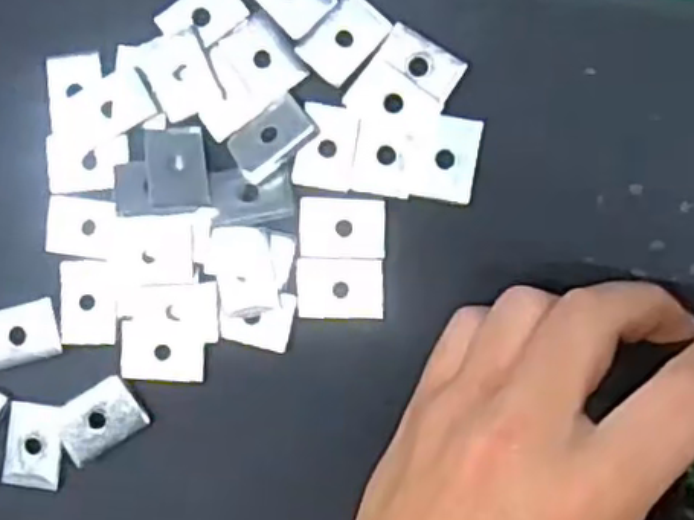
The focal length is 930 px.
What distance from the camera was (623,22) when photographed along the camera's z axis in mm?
301

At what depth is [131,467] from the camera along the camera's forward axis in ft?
1.05

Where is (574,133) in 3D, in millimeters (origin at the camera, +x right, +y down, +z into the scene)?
(75, -42, 304)

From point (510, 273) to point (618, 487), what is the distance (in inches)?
3.31

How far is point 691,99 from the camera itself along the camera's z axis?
0.30 meters

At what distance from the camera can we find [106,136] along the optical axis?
30.9cm

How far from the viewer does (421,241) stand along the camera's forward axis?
0.31 meters

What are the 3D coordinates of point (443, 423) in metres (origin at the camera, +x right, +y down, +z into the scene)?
(0.028, 0.048, 0.279)

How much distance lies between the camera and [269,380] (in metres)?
0.31

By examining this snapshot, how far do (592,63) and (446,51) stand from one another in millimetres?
48

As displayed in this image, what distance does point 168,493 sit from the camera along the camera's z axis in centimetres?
31.8

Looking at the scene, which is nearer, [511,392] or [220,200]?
[511,392]

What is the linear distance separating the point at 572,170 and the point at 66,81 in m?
0.17

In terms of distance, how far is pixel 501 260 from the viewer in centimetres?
30.7

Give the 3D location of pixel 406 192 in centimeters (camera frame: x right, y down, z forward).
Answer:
(2.0, -2.2, 30.5)

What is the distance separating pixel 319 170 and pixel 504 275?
7.0cm

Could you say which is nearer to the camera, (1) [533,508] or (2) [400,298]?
(1) [533,508]

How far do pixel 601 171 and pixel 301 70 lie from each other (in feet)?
0.34

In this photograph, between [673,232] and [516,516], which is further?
[673,232]

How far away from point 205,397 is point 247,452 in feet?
0.07

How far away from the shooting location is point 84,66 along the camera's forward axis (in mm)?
310
